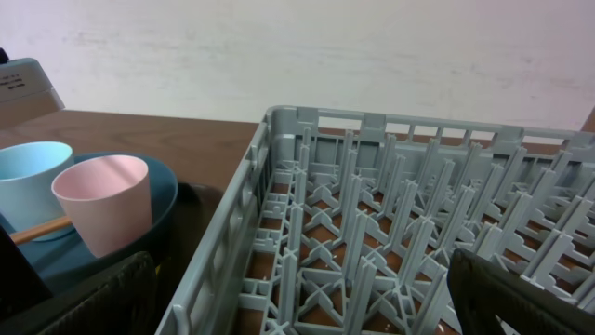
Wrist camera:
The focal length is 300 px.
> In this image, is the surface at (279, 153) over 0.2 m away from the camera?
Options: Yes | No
Yes
